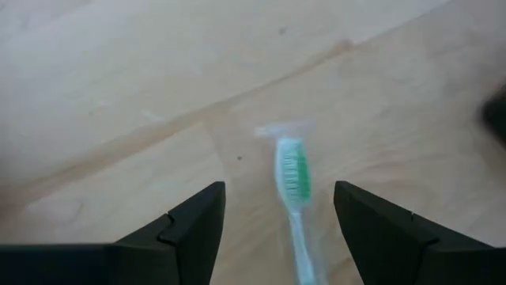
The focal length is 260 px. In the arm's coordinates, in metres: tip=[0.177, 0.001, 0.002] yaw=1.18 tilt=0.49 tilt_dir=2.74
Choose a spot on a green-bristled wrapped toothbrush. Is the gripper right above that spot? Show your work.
Green-bristled wrapped toothbrush: at (292, 178)
Going straight down, the gripper lands at: (275, 188)
Offset right in the image ~ 0.009 m
Offset up in the image ~ 0.005 m
Image right, in the arm's axes = (cos(yaw), sin(yaw)) = (cos(1.18), sin(1.18)) = (0.381, 0.925)
Image up, in the arm's axes = (-sin(yaw), cos(yaw)) = (-0.925, 0.381)
Move = offset right * image right + offset up * image up = 0.009 * (0.381, 0.925) + 0.005 * (-0.925, 0.381) = (-0.001, 0.010) m
Goal = tip + move = (0.177, 0.001) + (-0.001, 0.010) = (0.176, 0.011) m
Distance to move = sqrt((-0.001)**2 + 0.010**2) = 0.010 m
Lined up (within 0.02 m)? 0.010 < 0.02, so yes
